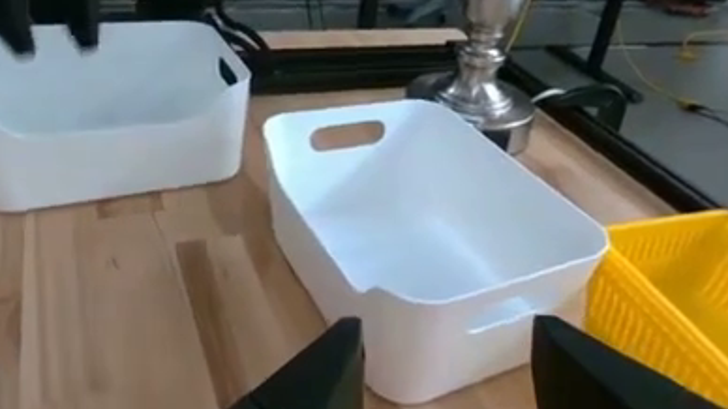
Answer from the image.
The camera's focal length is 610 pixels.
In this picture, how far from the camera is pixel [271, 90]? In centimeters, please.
about 65.1 cm

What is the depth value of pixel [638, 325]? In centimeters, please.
about 32.5 cm

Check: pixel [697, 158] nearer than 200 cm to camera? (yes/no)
no

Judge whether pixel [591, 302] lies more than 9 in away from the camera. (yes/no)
yes

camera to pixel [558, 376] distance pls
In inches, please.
about 3.5 in

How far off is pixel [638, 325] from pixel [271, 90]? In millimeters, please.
about 449 mm

